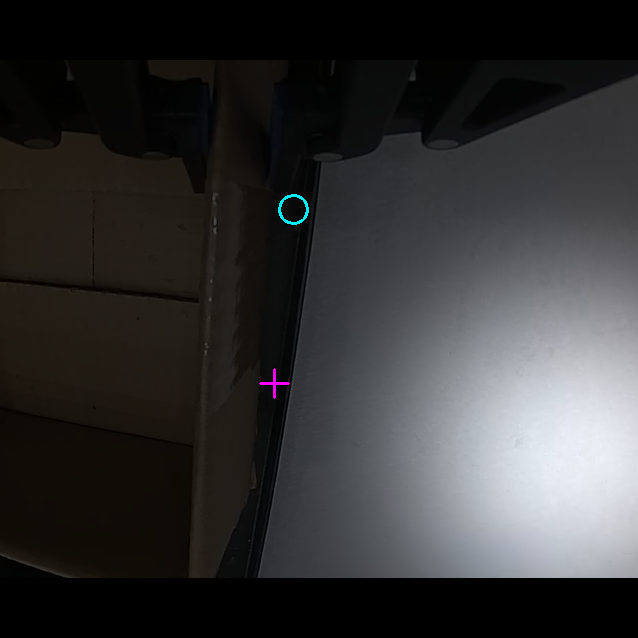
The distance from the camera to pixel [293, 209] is 0.221m.
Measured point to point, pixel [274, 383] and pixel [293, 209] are 0.078m apart.
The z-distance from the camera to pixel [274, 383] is 0.239m.
